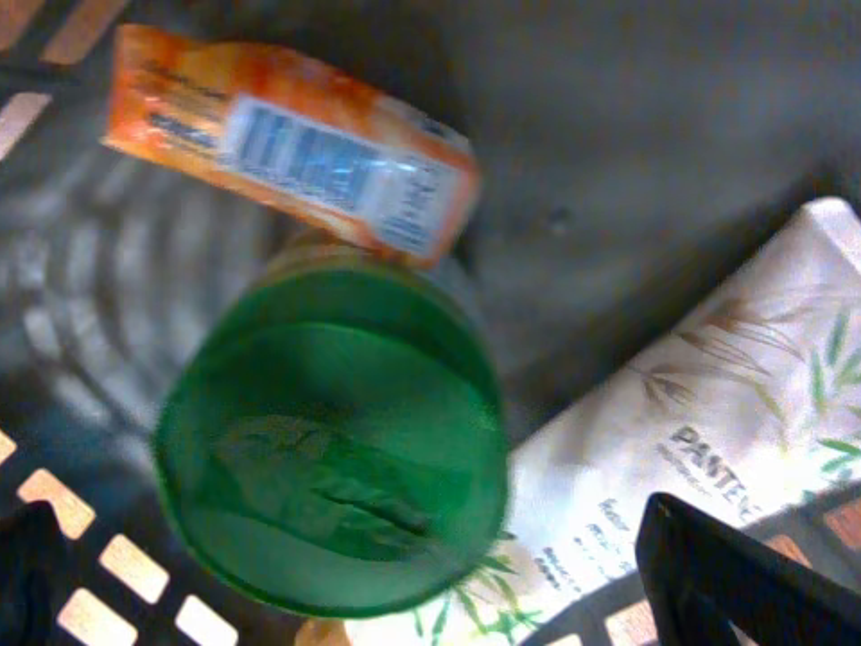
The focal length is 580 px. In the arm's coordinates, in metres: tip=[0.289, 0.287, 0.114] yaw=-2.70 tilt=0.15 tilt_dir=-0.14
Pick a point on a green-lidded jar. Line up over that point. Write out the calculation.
Green-lidded jar: at (330, 447)
Going straight down, the gripper lands at: (356, 496)
Gap right in the image ≈ -0.004 m
Gap up in the image ≈ 0.010 m
Image right, in the arm's axes = (cos(yaw), sin(yaw)) = (cos(-2.70), sin(-2.70)) = (-0.904, -0.427)
Image up, in the arm's axes = (-sin(yaw), cos(yaw)) = (0.427, -0.904)
Move = gap right × image right + gap up × image up = -0.004 × (-0.904, -0.427) + 0.010 × (0.427, -0.904) = (0.008, -0.007) m
Target = tip + move = (0.289, 0.287) + (0.008, -0.007) = (0.297, 0.280) m
Length of the move = √(0.008² + (-0.007)²) = 0.011 m
Lined up already (within 0.02 m)? 0.011 < 0.02, so yes
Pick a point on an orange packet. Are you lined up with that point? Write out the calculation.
Orange packet: at (239, 113)
Going straight down, the gripper lands at: (356, 496)
Gap right in the image ≈ -0.026 m
Gap up in the image ≈ 0.063 m
Image right, in the arm's axes = (cos(yaw), sin(yaw)) = (cos(-2.70), sin(-2.70)) = (-0.904, -0.427)
Image up, in the arm's axes = (-sin(yaw), cos(yaw)) = (0.427, -0.904)
Move = gap right × image right + gap up × image up = -0.026 × (-0.904, -0.427) + 0.063 × (0.427, -0.904) = (0.050, -0.046) m
Target = tip + move = (0.289, 0.287) + (0.050, -0.046) = (0.339, 0.241) m
Length of the move = √(0.050² + (-0.046)²) = 0.068 m
Lined up (within 0.02 m)? 0.068 ≥ 0.02, so no
